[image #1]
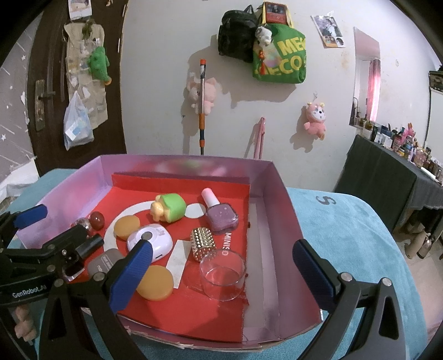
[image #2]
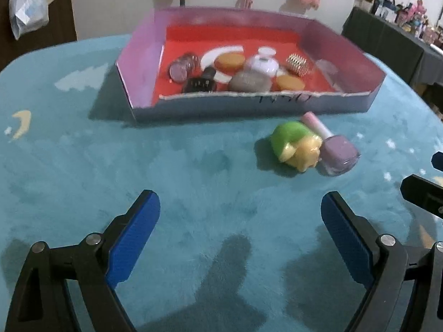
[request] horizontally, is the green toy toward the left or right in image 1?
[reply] left
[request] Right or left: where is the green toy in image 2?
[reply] right
